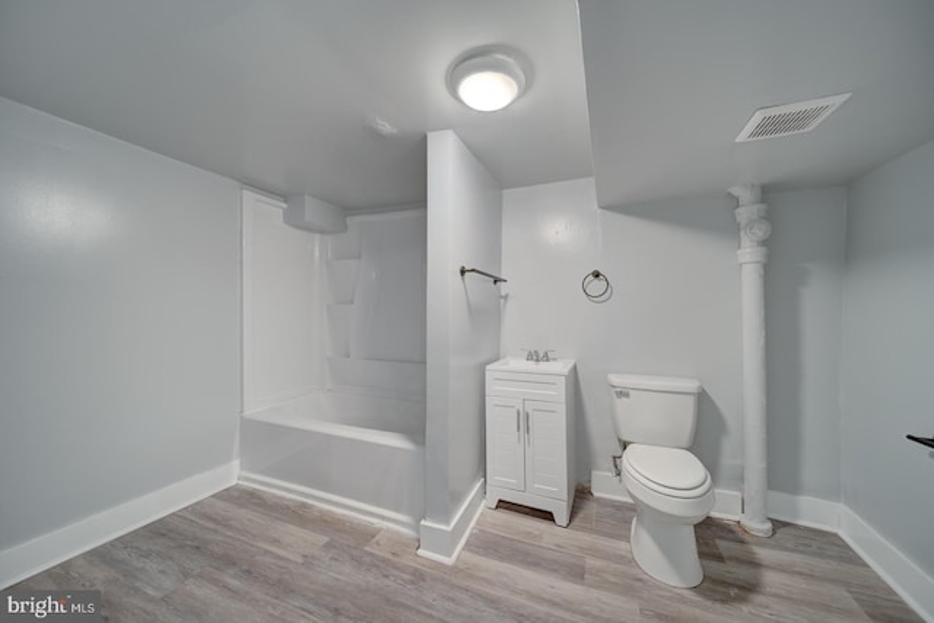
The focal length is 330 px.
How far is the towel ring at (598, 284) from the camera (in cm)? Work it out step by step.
Edges: (596, 269), (596, 303)
Actual size: about 23.6 cm
Size in pixels = 303 - 269 = 34 px
Distance from the camera = focal length * actual size / size in pixels = 330 * 23.6 / 34 = 229.1 cm
